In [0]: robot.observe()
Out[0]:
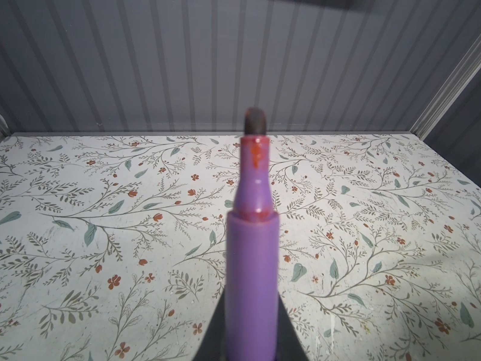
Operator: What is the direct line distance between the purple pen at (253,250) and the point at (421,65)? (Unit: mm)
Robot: Looks like 769mm.
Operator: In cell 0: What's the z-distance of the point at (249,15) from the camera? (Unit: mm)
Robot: That's 418mm.
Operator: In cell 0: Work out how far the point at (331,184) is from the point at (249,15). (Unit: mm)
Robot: It comes to 377mm.
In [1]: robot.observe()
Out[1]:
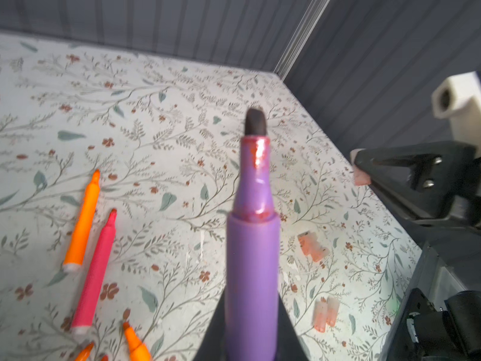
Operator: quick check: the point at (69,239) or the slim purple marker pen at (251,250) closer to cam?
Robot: The slim purple marker pen at (251,250), it seems.
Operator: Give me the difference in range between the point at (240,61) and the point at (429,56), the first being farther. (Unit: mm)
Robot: It's 204mm deeper.
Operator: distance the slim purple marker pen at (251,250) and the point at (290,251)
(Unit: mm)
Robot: Straight line: 327mm.
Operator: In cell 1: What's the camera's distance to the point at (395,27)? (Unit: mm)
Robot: About 523mm from the camera.
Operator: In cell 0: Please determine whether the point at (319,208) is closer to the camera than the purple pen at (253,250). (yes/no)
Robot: No
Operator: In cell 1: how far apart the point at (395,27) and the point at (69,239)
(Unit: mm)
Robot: Approximately 805mm.
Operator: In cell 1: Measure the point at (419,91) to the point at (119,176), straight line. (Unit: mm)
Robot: It's about 710mm.
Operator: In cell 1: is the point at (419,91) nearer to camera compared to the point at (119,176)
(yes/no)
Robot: No
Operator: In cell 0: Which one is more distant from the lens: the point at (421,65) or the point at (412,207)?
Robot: The point at (421,65) sits farther back.
